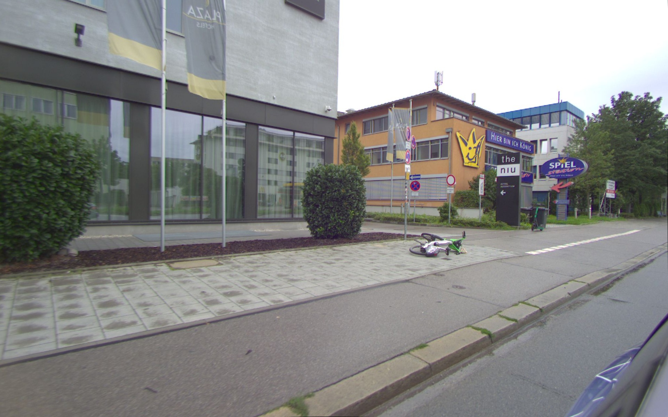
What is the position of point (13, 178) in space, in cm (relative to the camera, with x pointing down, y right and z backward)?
(-38, -480, -525)

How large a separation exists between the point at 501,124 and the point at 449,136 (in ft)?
43.4

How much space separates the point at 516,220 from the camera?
55.6ft

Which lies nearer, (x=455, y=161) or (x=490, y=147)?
(x=455, y=161)

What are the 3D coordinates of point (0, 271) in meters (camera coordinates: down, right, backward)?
(0.94, -4.75, -4.99)

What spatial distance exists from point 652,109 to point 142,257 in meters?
51.5

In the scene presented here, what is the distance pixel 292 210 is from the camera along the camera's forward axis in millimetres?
14651

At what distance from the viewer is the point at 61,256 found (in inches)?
239

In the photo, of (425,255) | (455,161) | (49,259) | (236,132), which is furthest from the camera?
(455,161)

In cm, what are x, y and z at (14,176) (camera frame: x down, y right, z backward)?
(-41, -480, -526)

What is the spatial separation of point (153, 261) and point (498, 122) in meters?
38.6

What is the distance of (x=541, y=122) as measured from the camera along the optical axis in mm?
49554

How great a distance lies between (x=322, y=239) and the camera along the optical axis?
978 centimetres

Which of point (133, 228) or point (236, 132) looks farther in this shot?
point (236, 132)

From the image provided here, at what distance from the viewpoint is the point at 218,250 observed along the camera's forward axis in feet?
23.5

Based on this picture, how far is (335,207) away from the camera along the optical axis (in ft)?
32.9

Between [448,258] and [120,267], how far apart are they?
656cm

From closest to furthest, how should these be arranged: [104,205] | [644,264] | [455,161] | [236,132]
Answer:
[644,264]
[104,205]
[236,132]
[455,161]

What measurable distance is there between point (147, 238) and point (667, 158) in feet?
160

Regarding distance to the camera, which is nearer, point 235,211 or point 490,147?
point 235,211

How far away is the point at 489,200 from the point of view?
25.9 metres

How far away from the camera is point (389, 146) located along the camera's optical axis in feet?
67.9

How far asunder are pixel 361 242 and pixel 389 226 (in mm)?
8124
